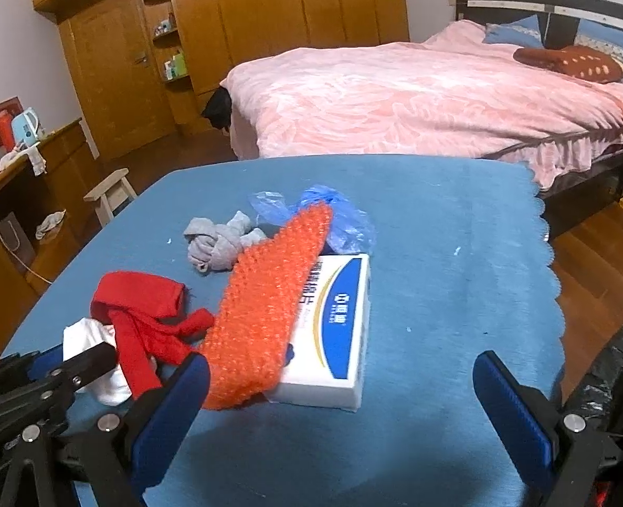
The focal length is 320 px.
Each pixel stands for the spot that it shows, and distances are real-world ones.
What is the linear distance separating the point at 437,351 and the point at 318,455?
0.320 ft

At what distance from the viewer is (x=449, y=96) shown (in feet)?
1.99

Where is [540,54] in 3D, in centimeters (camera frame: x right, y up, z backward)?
(101.4, 94.1, -98.6)

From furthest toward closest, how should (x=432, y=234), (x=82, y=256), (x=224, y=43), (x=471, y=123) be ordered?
(x=224, y=43), (x=471, y=123), (x=82, y=256), (x=432, y=234)

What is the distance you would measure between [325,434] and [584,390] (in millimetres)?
150

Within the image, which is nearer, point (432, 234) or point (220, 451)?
point (220, 451)

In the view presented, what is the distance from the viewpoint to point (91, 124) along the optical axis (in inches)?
109.30

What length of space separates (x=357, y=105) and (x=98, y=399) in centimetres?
62.7

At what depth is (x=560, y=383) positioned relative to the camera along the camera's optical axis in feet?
0.49

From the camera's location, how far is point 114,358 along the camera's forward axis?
17.1 cm

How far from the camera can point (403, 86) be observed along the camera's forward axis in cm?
63.7

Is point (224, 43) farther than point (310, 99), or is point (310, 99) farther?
point (224, 43)

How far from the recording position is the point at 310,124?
0.57 metres

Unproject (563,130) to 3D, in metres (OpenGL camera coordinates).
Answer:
(0.678, 0.354, -0.635)

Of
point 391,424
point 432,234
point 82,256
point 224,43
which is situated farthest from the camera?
point 224,43

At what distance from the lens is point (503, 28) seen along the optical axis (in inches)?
57.57

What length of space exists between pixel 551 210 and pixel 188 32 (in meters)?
3.00

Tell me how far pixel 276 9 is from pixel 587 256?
3.04 metres

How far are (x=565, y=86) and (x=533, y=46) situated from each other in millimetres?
1099

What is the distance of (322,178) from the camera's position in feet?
1.31

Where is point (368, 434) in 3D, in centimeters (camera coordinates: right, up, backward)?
(3.0, -10.0, -15.6)

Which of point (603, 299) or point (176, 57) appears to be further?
point (176, 57)

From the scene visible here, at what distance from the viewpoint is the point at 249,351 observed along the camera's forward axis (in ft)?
0.50
